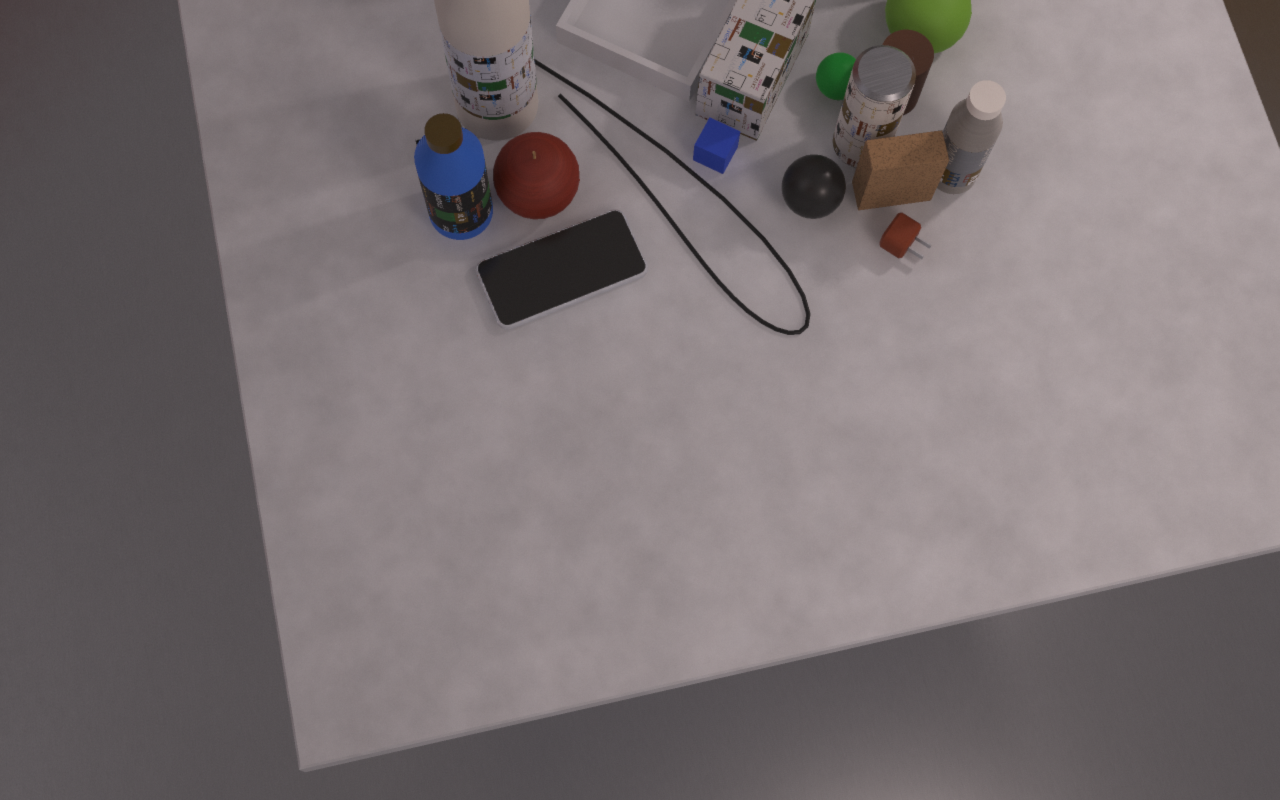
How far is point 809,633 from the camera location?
1299 mm

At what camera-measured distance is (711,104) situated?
1.41 meters

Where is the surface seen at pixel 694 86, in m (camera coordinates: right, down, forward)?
(0.050, -0.287, 1.434)

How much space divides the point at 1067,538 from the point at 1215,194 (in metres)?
0.36

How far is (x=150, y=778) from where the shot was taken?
2.11m

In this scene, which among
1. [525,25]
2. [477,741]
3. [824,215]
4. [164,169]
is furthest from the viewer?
[164,169]

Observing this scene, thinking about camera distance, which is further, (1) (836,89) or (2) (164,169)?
(2) (164,169)

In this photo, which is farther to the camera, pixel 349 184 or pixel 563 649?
pixel 349 184

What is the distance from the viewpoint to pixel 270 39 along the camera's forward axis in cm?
145.7

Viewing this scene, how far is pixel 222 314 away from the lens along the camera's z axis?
7.590 ft

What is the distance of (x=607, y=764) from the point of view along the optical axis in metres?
2.13

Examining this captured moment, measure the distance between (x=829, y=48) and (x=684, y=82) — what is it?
150 mm

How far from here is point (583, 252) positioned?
1.39 m

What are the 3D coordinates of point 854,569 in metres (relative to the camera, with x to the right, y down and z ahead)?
(0.180, 0.142, 1.315)

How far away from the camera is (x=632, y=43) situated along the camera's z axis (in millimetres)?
1458

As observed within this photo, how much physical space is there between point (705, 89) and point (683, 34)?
101 millimetres

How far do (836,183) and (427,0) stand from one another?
1.403ft

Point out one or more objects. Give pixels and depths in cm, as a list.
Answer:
- box (752,62): 137.0 cm
- block (716,145): 139.8 cm
